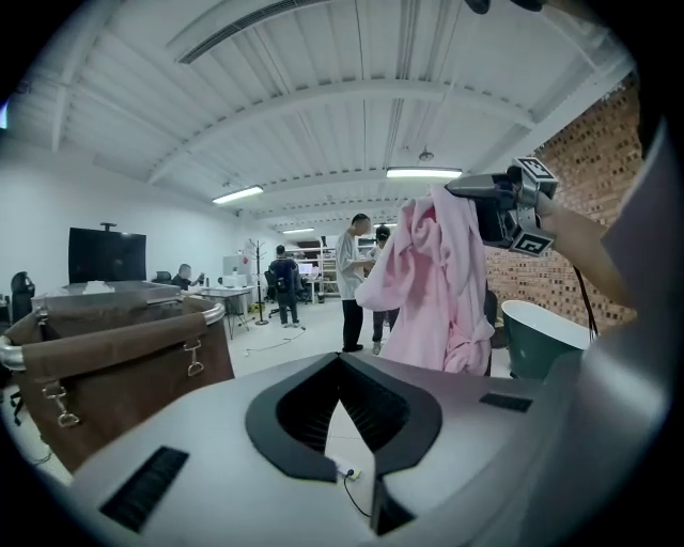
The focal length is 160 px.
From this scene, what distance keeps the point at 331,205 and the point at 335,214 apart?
469 mm

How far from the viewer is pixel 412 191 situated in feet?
11.643

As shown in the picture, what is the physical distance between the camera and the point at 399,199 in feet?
13.249

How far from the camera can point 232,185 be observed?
9.035 feet

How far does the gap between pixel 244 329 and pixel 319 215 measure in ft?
12.161

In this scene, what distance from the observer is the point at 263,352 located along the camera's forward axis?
1.959 m

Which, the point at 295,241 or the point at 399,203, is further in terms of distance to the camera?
the point at 295,241

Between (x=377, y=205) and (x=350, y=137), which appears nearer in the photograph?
(x=350, y=137)

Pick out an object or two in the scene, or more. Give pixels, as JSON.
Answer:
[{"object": "garment", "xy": [433, 278]}, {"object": "cart", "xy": [118, 347]}]

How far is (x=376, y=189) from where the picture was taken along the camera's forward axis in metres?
3.517

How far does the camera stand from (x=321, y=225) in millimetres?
4875

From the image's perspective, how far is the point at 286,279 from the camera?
2801 mm

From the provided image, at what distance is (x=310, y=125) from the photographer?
62.40 inches

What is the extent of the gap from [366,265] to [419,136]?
2000 mm

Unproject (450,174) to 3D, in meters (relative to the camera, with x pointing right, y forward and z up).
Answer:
(1.734, 1.997, 1.485)

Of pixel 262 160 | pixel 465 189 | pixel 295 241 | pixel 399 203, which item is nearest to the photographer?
pixel 465 189

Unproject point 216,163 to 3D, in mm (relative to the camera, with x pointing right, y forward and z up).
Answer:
(-2022, 1977, 1747)

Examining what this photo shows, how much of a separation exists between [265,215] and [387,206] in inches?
140.87
